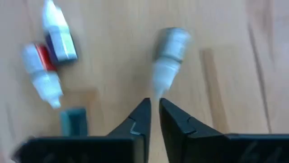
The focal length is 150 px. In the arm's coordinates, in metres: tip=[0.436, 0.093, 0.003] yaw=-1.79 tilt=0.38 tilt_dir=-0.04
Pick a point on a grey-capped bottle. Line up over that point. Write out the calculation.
Grey-capped bottle: pixel (171, 45)
Spot straight below the gripper: (158, 104)
Gap right in the image ≈ 0.009 m
Gap up in the image ≈ 0.046 m
Image right, in the arm's axes = (cos(yaw), sin(yaw)) = (cos(-1.79), sin(-1.79)) = (-0.217, -0.976)
Image up, in the arm's axes = (-sin(yaw), cos(yaw)) = (0.976, -0.217)
Move = gap right · image right + gap up · image up = 0.009 · (-0.217, -0.976) + 0.046 · (0.976, -0.217) = (0.043, -0.019) m
New position = tip + move = (0.436, 0.093) + (0.043, -0.019) = (0.479, 0.074) m
Distance to move = √(0.043² + (-0.019)²) = 0.047 m
Already lined up (within 0.02 m)? 0.047 ≥ 0.02, so no
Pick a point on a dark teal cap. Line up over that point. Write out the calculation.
Dark teal cap: pixel (74, 121)
Spot straight below the gripper: (158, 104)
Gap right in the image ≈ -0.062 m
Gap up in the image ≈ -0.012 m
Image right, in the arm's axes = (cos(yaw), sin(yaw)) = (cos(-1.79), sin(-1.79)) = (-0.217, -0.976)
Image up, in the arm's axes = (-sin(yaw), cos(yaw)) = (0.976, -0.217)
Move = gap right · image right + gap up · image up = -0.062 · (-0.217, -0.976) + (-0.012) · (0.976, -0.217) = (0.002, 0.063) m
New position = tip + move = (0.436, 0.093) + (0.002, 0.063) = (0.438, 0.156) m
Distance to move = √(0.002² + 0.063²) = 0.063 m
Already lined up (within 0.02 m)? 0.063 ≥ 0.02, so no
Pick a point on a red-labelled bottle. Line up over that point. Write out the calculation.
Red-labelled bottle: pixel (39, 67)
Spot straight below the gripper: (158, 104)
Gap right in the image ≈ -0.084 m
Gap up in the image ≈ 0.027 m
Image right, in the arm's axes = (cos(yaw), sin(yaw)) = (cos(-1.79), sin(-1.79)) = (-0.217, -0.976)
Image up, in the arm's axes = (-sin(yaw), cos(yaw)) = (0.976, -0.217)
Move = gap right · image right + gap up · image up = -0.084 · (-0.217, -0.976) + 0.027 · (0.976, -0.217) = (0.045, 0.076) m
New position = tip + move = (0.436, 0.093) + (0.045, 0.076) = (0.481, 0.169) m
Distance to move = √(0.045² + 0.076²) = 0.088 m
Already lined up (within 0.02 m)? 0.088 ≥ 0.02, so no
